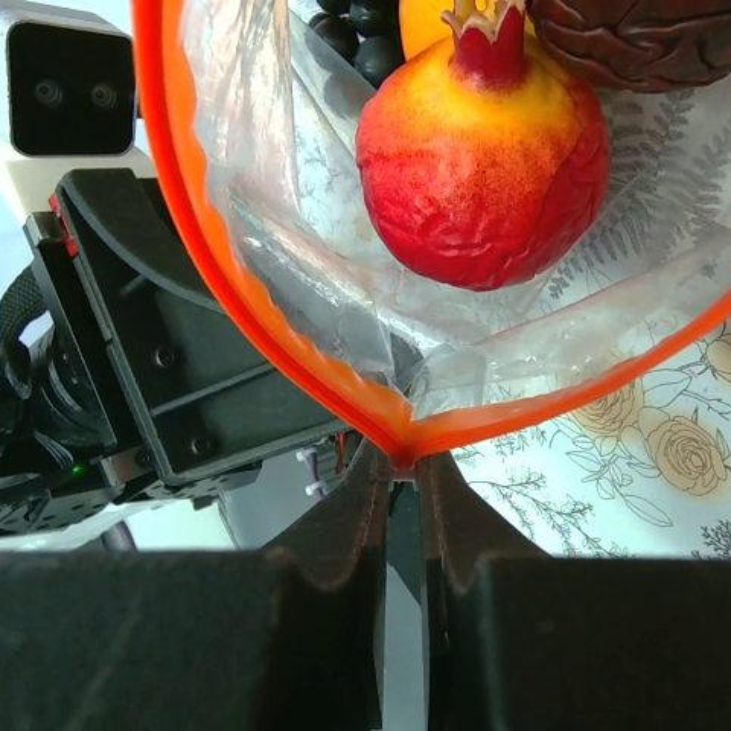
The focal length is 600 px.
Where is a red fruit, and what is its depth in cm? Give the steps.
Position in the image: (482, 143)
Edges: (396, 256), (561, 70)
Size in the image = √((561 - 396)² + (256 - 70)²) = 249 px
Actual size ≈ 5.6 cm
Distance from the camera = focal length · actual size / size in the image = 600 · 5.6 / 249 = 13.5 cm
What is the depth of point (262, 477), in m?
0.609
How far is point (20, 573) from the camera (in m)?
0.033
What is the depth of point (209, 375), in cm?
18.9
